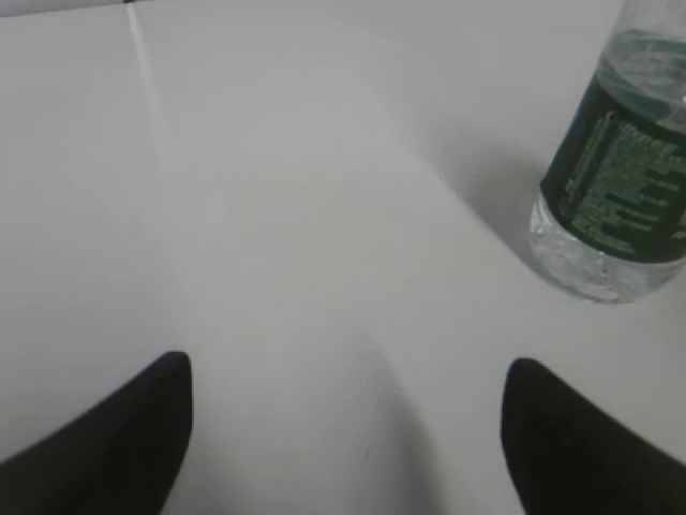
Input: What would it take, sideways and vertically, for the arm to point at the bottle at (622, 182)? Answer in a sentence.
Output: Move 8.9 cm to the right and 2.8 cm up.
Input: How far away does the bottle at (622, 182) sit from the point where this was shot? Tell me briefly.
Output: Depth: 17.5 cm.
